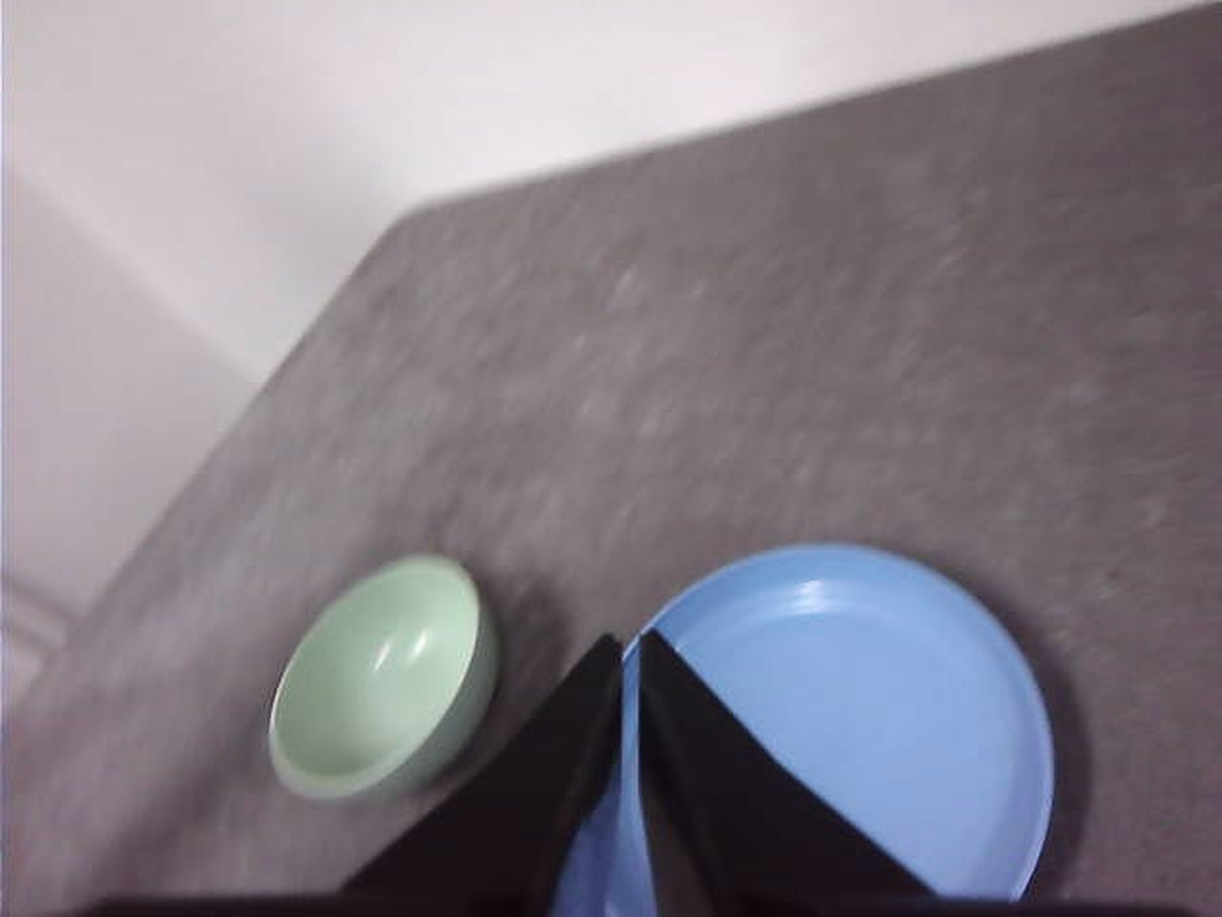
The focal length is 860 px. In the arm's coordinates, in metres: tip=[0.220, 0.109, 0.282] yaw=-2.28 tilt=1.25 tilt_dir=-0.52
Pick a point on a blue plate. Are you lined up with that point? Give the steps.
Blue plate: at (881, 682)
Where the gripper would land, going straight down: below the picture
Error right in the picture ≈ -0.015 m
Error up in the picture ≈ 0.143 m
Picture right, in the arm's axes = (cos(yaw), sin(yaw)) = (cos(-2.28), sin(-2.28)) = (-0.651, -0.759)
Picture up, in the arm's axes = (-sin(yaw), cos(yaw)) = (0.759, -0.651)
Move = error right * picture right + error up * picture up = -0.015 * (-0.651, -0.759) + 0.143 * (0.759, -0.651) = (0.118, -0.082) m
Goal = tip + move = (0.220, 0.109) + (0.118, -0.082) = (0.338, 0.027) m
Length of the move = sqrt(0.118^2 + (-0.082)^2) = 0.144 m
Lined up (within 0.02 m)? 0.144 >= 0.02, so no
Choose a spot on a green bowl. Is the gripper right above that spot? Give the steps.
Green bowl: at (384, 692)
Where the gripper would land, going straight down: below the picture
Error right in the picture ≈ -0.305 m
Error up in the picture ≈ 0.219 m
Picture right, in the arm's axes = (cos(yaw), sin(yaw)) = (cos(-2.28), sin(-2.28)) = (-0.651, -0.759)
Picture up, in the arm's axes = (-sin(yaw), cos(yaw)) = (0.759, -0.651)
Move = error right * picture right + error up * picture up = -0.305 * (-0.651, -0.759) + 0.219 * (0.759, -0.651) = (0.365, 0.089) m
Goal = tip + move = (0.220, 0.109) + (0.365, 0.089) = (0.585, 0.198) m
Length of the move = sqrt(0.365^2 + 0.089^2) = 0.376 m
Lined up (within 0.02 m)? 0.376 >= 0.02, so no
